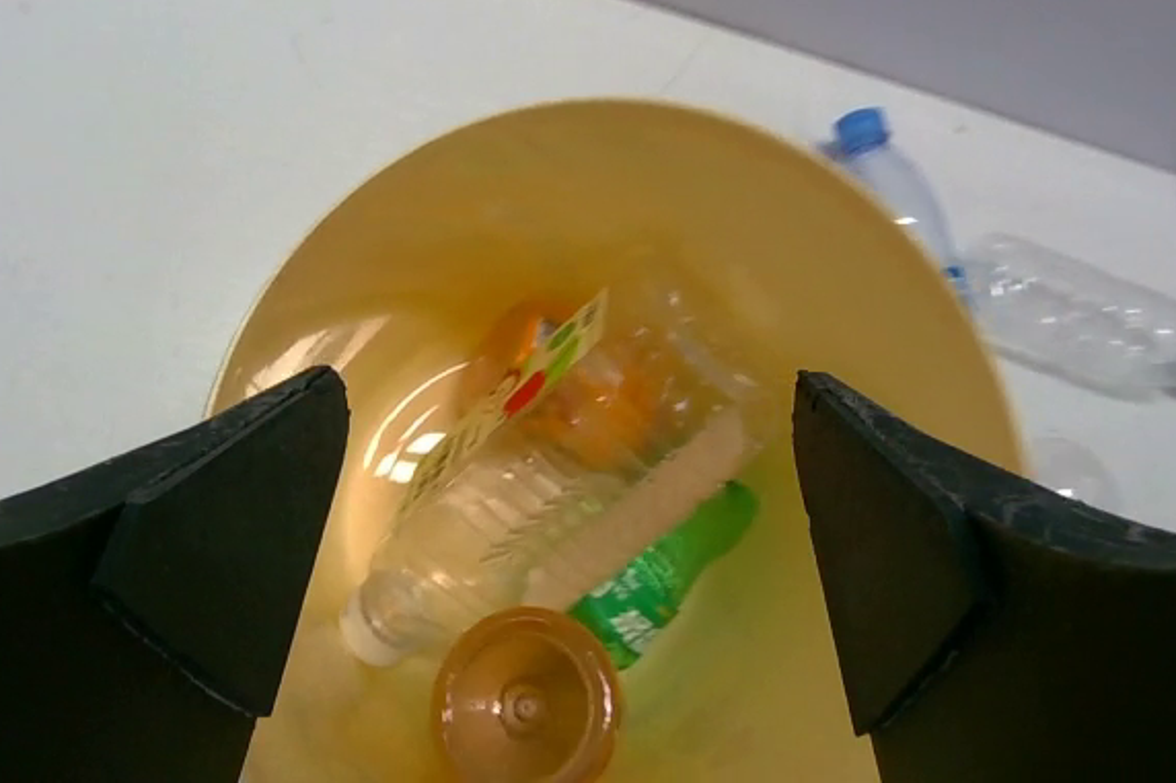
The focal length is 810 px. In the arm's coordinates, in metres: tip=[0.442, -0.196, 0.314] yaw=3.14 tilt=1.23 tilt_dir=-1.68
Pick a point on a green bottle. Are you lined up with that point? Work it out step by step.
Green bottle: pixel (626, 613)
Spot straight below the gripper: (446, 495)
Offset right in the image: about 0.086 m
Offset up in the image: about -0.049 m
Image right, in the arm's axes = (cos(yaw), sin(yaw)) = (cos(3.14), sin(3.14)) = (-1.000, 0.002)
Image up, in the arm's axes = (-sin(yaw), cos(yaw)) = (-0.002, -1.000)
Move = offset right * image right + offset up * image up = 0.086 * (-1.000, 0.002) + (-0.049) * (-0.002, -1.000) = (-0.086, 0.049) m
New position = tip + move = (0.442, -0.196) + (-0.086, 0.049) = (0.356, -0.147) m
Distance to move = sqrt((-0.086)^2 + 0.049^2) = 0.099 m
Lined up (within 0.02 m)? 0.099 >= 0.02, so no
